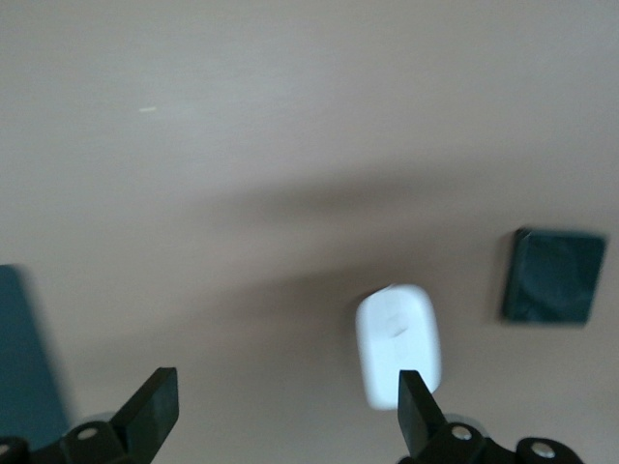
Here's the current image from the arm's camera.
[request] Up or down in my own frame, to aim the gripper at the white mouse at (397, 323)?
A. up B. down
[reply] B. down
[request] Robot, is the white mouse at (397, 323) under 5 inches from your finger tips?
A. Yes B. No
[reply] B. No
